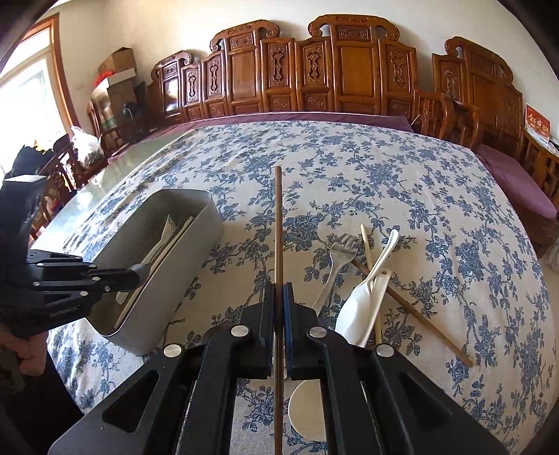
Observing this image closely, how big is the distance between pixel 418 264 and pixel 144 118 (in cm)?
216.1

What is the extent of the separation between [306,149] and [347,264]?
303 millimetres

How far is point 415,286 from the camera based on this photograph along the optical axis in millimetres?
186

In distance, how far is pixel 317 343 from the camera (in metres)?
0.073

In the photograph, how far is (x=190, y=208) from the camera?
29.2cm

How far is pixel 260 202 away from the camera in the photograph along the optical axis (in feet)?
1.035

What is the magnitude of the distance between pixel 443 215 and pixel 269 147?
1.250 feet

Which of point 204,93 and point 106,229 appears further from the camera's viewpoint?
point 204,93

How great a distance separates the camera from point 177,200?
0.290 metres

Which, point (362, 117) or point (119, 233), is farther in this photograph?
point (362, 117)

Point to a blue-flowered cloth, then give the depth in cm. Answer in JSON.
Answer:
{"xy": [384, 168], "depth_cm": 34.9}

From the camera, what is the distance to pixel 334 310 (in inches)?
7.31

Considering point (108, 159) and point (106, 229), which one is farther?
point (108, 159)

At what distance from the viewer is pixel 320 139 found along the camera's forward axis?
46.7 cm

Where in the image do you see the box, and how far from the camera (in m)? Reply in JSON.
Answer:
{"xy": [196, 245], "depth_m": 0.226}

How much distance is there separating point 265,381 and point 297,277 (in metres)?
0.109

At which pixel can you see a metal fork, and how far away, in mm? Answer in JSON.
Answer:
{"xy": [337, 259], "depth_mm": 212}

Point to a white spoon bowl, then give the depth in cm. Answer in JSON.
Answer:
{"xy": [307, 410], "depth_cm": 12.5}

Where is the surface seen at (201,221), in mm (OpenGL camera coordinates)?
(-85, 16, -228)

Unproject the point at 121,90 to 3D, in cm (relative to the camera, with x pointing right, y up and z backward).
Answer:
(-141.7, 131.5, -120.5)

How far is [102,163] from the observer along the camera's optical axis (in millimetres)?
1311

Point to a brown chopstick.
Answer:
[278, 224]

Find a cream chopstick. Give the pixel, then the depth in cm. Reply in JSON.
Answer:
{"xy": [366, 249], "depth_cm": 22.6}
